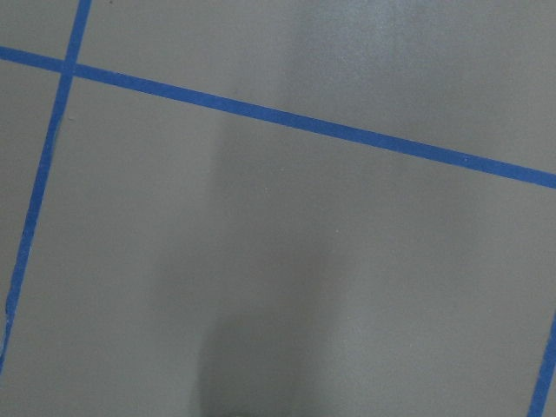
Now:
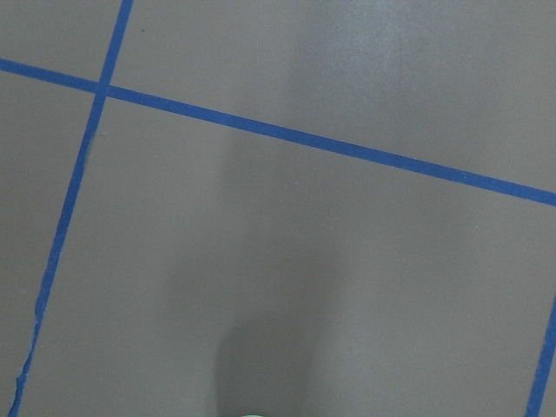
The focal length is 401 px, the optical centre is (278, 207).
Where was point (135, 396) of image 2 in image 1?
[115, 398]
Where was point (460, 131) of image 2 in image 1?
[461, 109]
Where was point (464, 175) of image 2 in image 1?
[464, 157]
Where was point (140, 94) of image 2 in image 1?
[110, 73]
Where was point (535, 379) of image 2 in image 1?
[539, 375]
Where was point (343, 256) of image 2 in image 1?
[333, 247]
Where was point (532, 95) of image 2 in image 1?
[539, 68]
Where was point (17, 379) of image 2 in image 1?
out of view
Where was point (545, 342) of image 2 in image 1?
[550, 337]
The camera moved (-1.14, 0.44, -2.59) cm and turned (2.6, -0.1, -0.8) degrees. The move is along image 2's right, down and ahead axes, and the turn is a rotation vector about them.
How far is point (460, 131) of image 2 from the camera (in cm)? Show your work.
Same point in image 1: (461, 109)
Lens distortion: small
Corrected for the turn = (461, 109) rotated by (-2.6, 0.1, 0.8) degrees = (461, 131)
Parallax in x = 461 - 460 = 1 px, too small to triangulate
Estimated depth ≈ 32.0 cm
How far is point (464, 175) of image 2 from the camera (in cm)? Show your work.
Same point in image 1: (464, 157)
Lens distortion: small
Corrected for the turn = (464, 157) rotated by (-2.6, 0.1, 0.8) degrees = (465, 178)
Parallax in y = 178 - 175 = 3 px, too small to triangulate
Estimated depth ≈ 31.9 cm
